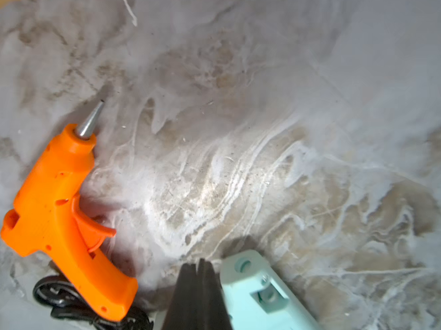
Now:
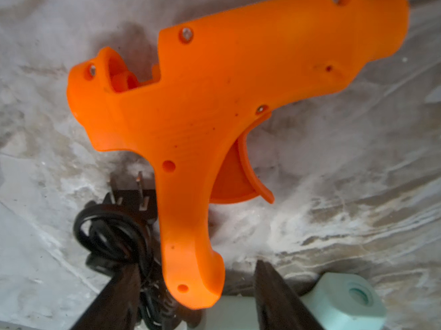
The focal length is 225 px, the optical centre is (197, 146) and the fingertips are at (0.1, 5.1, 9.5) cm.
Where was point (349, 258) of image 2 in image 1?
[226, 237]
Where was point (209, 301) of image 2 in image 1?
[122, 312]
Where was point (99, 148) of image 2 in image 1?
[24, 254]
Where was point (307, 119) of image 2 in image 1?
[113, 178]
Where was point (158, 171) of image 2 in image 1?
[47, 252]
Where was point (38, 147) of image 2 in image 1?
[26, 265]
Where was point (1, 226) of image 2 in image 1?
[40, 317]
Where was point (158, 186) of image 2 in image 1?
[53, 259]
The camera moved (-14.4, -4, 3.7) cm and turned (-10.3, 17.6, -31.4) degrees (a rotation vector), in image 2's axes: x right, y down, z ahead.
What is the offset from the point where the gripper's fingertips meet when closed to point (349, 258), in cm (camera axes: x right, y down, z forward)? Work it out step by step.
In image 1: (226, 237)
Lens distortion: small
With the camera's turn undone = (226, 237) rotated by (10.3, -17.6, 31.4) degrees = (119, 180)
Parallax in x = 119 - 349 = -230 px
Pixels from centre = 119 - 197 = -78 px
Depth = (focal length * move right - pixels from centre * move ahead) / parallax = (225 * (-14.4) - (-78) * 3.7) / (-230) = (-3240 - (-288.6)) / (-230) = -2951.4 / (-230) = 12.8 cm
Right of the camera: about 8.7 cm
Down from the camera: about 6.0 cm
Offset = (right, down, depth) - fingertips = (8.7, 6.0, 12.8) - (0.1, 5.1, 9.5) = (8.6, 0.9, 3.3) cm
Between the fingers? no
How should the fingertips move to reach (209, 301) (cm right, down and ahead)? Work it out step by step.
In image 1: (122, 312)
Lens distortion: small
With the camera's turn undone = (122, 312) rotated by (10.3, -17.6, 31.4) degrees = (-31, 199)
Parallax in x = -31 - 209 = -240 px
Pixels from centre = -31 - 197 = -228 px
Depth = (focal length * move right - pixels from centre * move ahead) / parallax = (225 * (-14.4) - (-228) * 3.7) / (-240) = (-3240 - (-843.6)) / (-240) = -2396.4 / (-240) = 10.0 cm
Right of the camera: about 0.5 cm
Down from the camera: about 6.5 cm
Offset = (right, down, depth) - fingertips = (0.5, 6.5, 10.0) - (0.1, 5.1, 9.5) = (0.4, 1.4, 0.5) cm
Between the fingers? maybe
